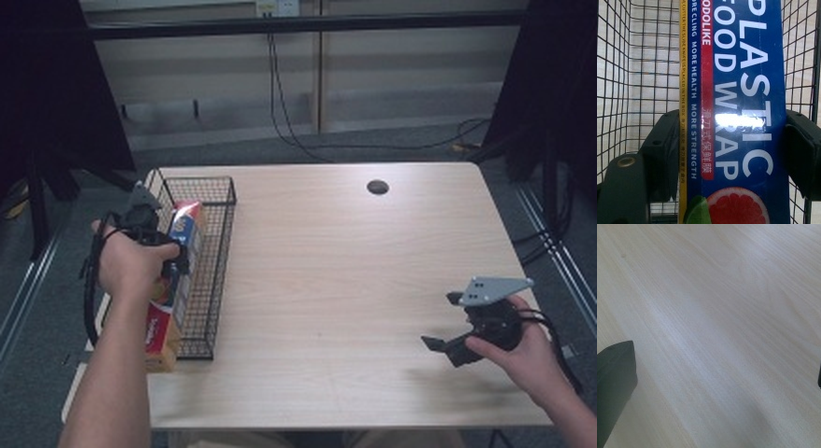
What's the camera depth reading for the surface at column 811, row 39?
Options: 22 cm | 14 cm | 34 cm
22 cm

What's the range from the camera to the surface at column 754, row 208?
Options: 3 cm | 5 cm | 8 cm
8 cm

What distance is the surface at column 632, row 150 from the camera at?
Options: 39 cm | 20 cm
20 cm

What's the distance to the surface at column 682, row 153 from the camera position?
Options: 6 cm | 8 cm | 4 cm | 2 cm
8 cm

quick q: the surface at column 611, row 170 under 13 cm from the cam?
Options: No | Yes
Yes

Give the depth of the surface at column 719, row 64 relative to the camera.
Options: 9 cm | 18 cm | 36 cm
9 cm

